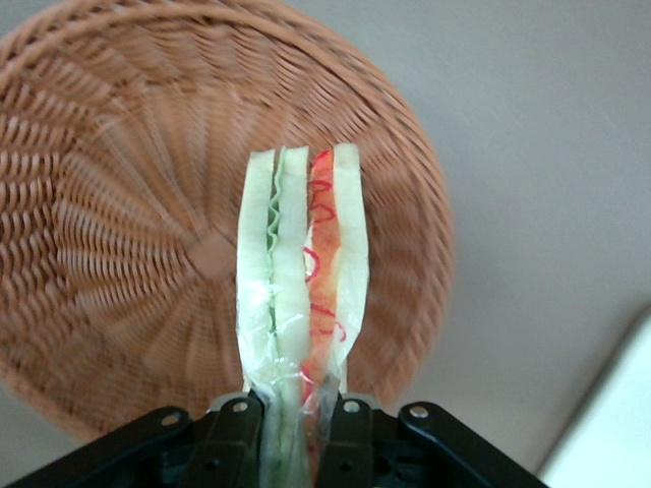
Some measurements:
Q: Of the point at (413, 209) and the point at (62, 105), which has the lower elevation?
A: The one that's lower is the point at (62, 105).
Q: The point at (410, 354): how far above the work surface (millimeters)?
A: The point at (410, 354) is 54 millimetres above the work surface.
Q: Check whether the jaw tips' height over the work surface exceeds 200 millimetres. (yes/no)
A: No.
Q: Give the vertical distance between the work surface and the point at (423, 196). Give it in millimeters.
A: Relative to the work surface, the height of the point at (423, 196) is 51 millimetres.
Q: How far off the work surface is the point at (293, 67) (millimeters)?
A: The point at (293, 67) is 32 millimetres above the work surface.
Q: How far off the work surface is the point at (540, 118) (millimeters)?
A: Measured up from the work surface, the point at (540, 118) is at 0 millimetres.
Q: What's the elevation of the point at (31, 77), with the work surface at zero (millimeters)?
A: Measured up from the work surface, the point at (31, 77) is at 40 millimetres.
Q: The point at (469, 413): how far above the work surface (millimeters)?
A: Relative to the work surface, the height of the point at (469, 413) is 0 millimetres.
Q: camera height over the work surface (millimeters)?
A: The lens's height over the work surface is 270 millimetres.
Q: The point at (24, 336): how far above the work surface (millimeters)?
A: The point at (24, 336) is 41 millimetres above the work surface.
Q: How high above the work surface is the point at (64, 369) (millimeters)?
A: Measured up from the work surface, the point at (64, 369) is at 38 millimetres.
